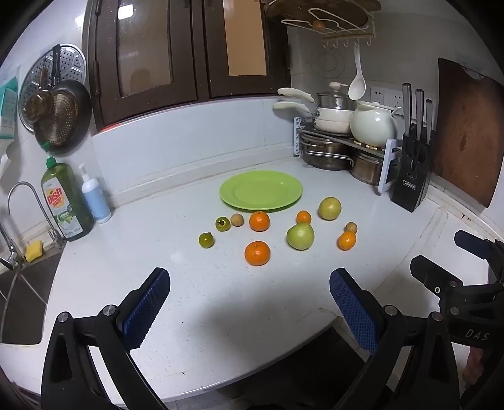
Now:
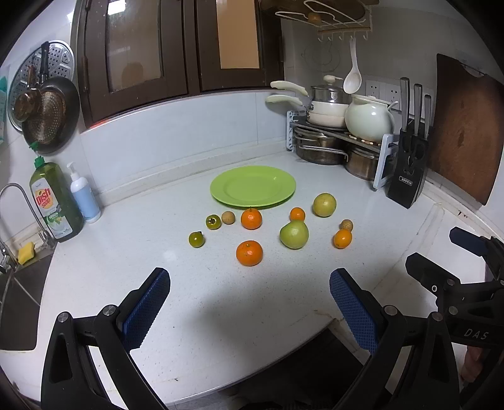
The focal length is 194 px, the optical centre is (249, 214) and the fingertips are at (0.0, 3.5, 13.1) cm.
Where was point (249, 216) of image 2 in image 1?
[257, 218]
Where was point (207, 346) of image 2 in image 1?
[214, 341]
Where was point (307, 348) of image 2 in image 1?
[311, 344]
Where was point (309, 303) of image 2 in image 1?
[314, 301]
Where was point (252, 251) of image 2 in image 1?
[260, 251]
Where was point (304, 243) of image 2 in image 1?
[309, 244]
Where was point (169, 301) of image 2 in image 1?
[177, 299]
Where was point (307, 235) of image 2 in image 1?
[313, 237]
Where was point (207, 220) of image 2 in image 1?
[216, 222]
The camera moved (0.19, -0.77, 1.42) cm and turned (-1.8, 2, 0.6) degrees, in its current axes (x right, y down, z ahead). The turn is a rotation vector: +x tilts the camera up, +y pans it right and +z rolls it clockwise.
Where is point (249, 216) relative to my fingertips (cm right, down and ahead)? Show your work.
In image 1: (257, 218)
Lens distortion: small
With the camera's turn undone = (257, 218) rotated by (1.8, -2, -0.6) degrees = (250, 212)
Shift in y = 212 − 216 = -4 px, too small to triangulate
Depth by eye ≈ 36.4 cm
Right of the camera = (x − centre x) × depth / focal length = (249 − 249) × 36.4 / 194 = 0.0 cm
Down from the camera = (y − centre y) × depth / focal length = (216 − 214) × 36.4 / 194 = 0.4 cm
Offset = (right, down, depth) − fingertips = (0.0, 0.4, 36.4) − (0.0, 3.5, 13.1) = (0.0, -3.1, 23.3) cm
Would the fingertips close on that exact spot? no
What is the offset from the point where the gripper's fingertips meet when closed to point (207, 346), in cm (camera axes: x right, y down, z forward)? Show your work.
In image 1: (214, 341)
Lens distortion: too large to triangulate
Depth by eye ≈ 20.0 cm
Right of the camera ≈ -5.3 cm
Down from the camera ≈ 16.7 cm
Offset = (right, down, depth) − fingertips = (-5.3, 16.7, 20.0) − (0.0, 3.5, 13.1) = (-5.3, 13.2, 6.9) cm
Would the fingertips close on that exact spot? no
